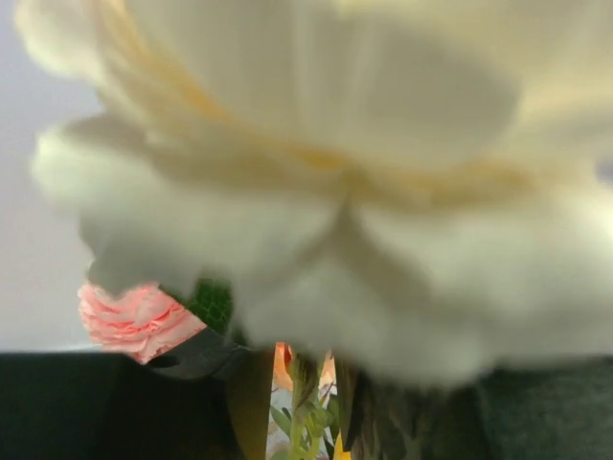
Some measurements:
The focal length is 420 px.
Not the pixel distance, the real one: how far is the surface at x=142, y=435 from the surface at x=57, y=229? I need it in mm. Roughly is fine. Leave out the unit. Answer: 618
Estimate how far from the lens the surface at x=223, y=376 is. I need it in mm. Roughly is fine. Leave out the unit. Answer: 64
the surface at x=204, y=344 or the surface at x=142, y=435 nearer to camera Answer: surface at x=142, y=435
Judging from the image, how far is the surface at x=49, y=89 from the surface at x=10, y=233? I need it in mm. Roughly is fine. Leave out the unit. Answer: 212
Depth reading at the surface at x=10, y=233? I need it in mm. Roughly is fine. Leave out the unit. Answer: 548
